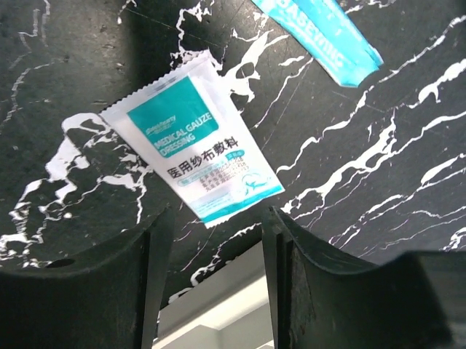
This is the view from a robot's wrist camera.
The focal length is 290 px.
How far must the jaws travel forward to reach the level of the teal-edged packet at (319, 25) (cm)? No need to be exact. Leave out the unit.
5

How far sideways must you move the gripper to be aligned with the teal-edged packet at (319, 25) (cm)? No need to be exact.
5 right

